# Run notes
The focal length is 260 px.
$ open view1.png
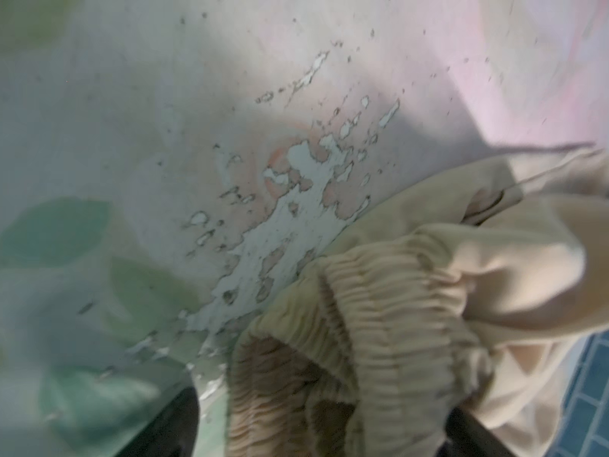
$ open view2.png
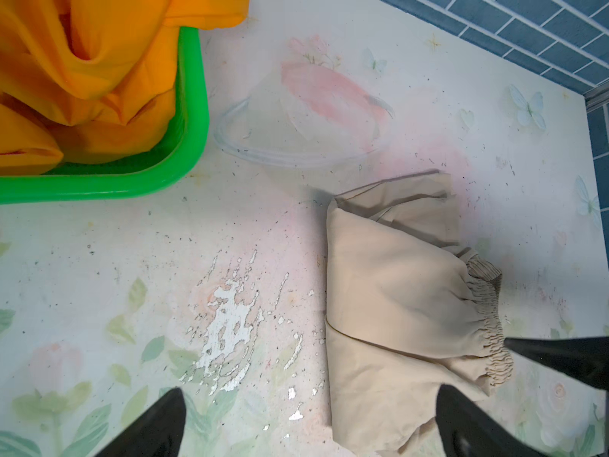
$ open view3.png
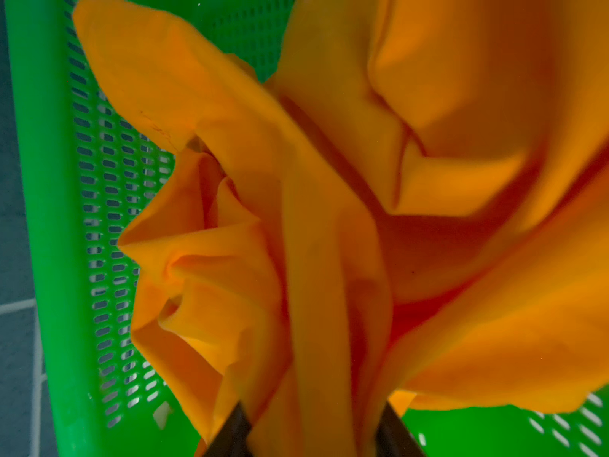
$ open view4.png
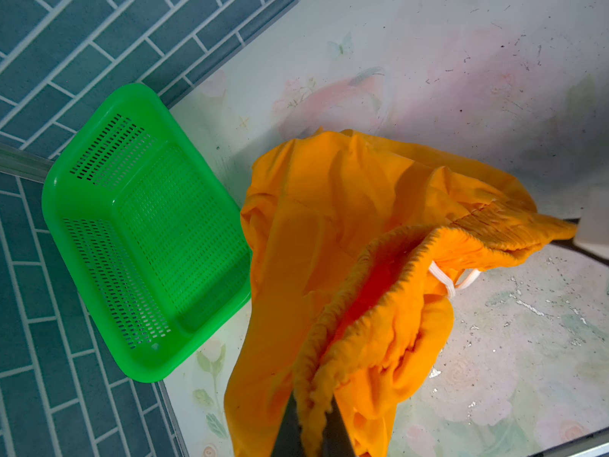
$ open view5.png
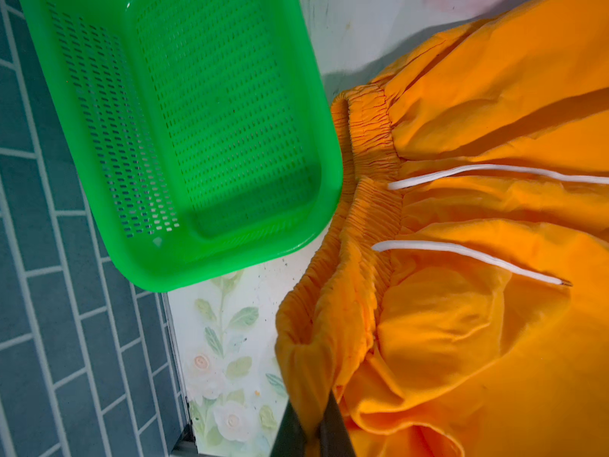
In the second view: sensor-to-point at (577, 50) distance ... 21.6 in
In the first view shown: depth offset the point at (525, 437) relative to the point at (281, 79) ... 2.5 in
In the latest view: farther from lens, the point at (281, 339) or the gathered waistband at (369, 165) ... The gathered waistband at (369, 165)
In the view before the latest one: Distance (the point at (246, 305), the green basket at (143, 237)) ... 9.4 in
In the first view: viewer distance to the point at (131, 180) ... 3.0 in
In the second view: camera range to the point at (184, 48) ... 8.5 in
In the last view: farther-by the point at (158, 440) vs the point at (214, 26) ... 3.0 in
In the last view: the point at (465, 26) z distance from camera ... 9.6 in
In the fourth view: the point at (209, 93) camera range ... 19.2 in
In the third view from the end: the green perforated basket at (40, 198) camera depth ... 4.8 in
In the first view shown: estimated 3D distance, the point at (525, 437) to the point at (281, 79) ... 9.7 in
